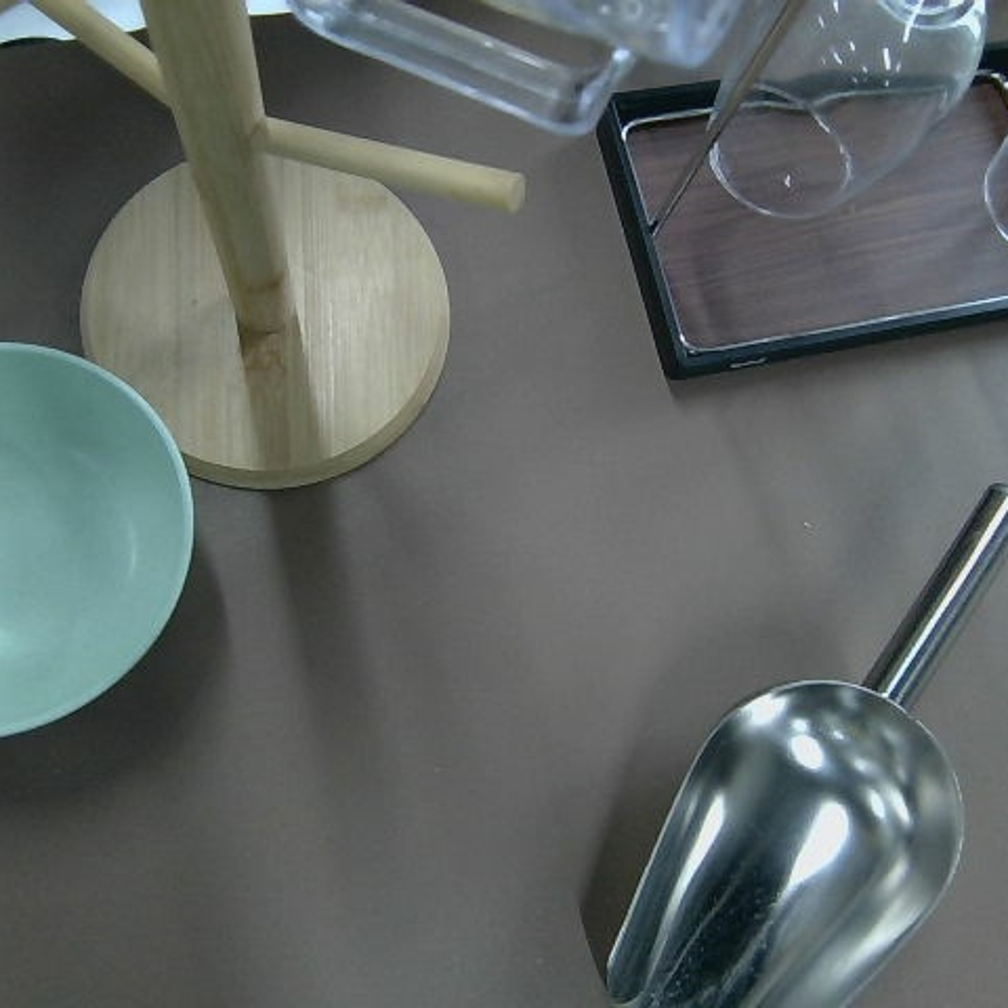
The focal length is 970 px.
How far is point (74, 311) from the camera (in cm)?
39.8
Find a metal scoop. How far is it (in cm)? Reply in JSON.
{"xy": [811, 843], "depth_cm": 34.9}
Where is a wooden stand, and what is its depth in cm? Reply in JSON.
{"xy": [267, 316], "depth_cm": 37.7}
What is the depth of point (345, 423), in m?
0.387
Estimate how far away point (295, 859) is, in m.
0.355
